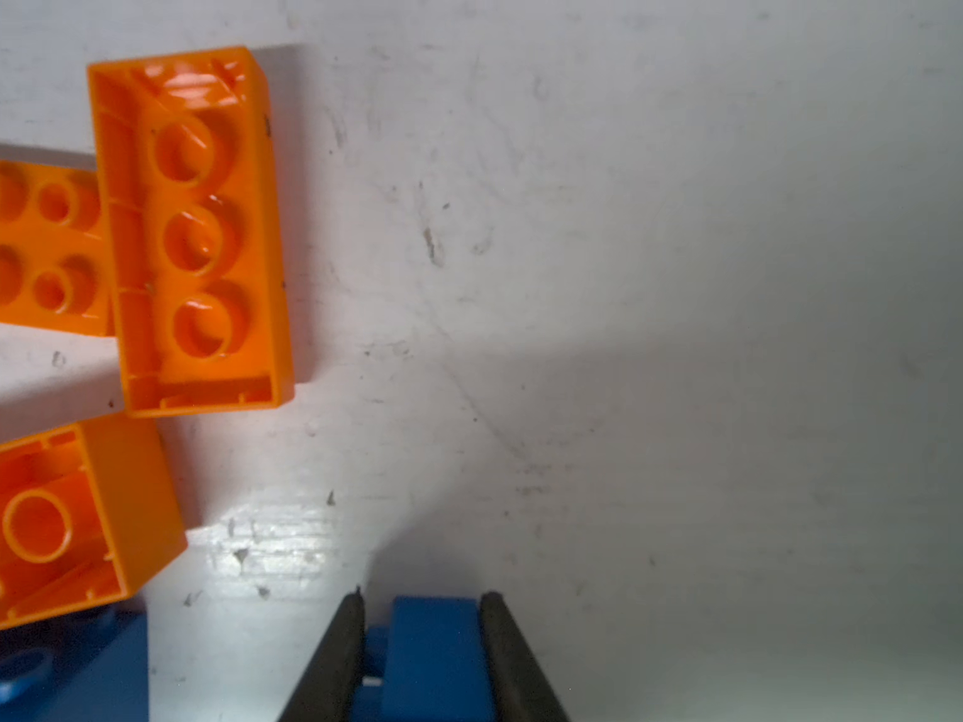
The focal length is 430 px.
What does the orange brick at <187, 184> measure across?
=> Approximately 3.2 centimetres.
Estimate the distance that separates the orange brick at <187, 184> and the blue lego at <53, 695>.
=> About 9.4 centimetres.
